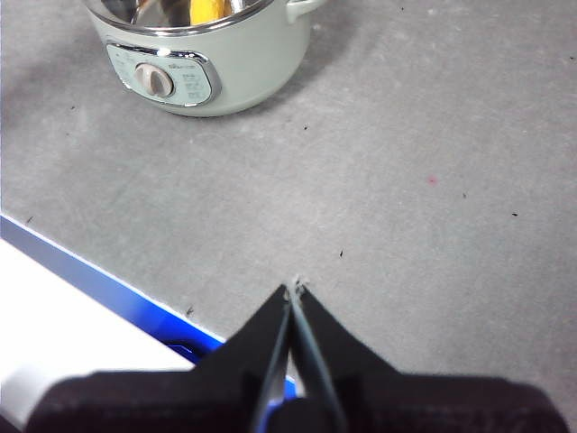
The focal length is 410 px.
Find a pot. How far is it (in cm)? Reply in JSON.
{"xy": [200, 54], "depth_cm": 39.0}
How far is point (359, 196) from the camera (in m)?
0.444
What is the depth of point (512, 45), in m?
0.521
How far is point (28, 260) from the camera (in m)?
0.434
